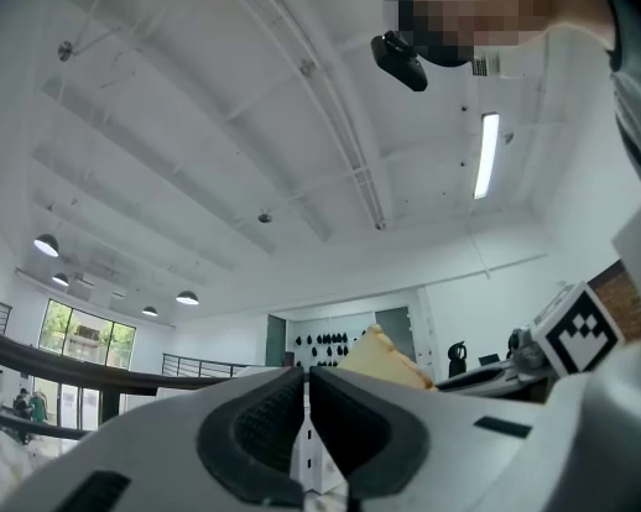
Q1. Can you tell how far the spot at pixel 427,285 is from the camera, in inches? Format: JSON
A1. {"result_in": 116.2}

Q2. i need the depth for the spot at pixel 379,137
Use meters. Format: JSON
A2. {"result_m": 2.238}

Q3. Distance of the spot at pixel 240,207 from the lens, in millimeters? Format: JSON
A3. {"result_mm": 3246}

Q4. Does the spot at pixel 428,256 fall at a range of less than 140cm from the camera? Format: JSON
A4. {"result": false}

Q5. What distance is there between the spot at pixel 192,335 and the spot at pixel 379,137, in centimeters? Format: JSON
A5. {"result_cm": 703.4}

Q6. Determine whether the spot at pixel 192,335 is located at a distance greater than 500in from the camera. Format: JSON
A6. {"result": false}

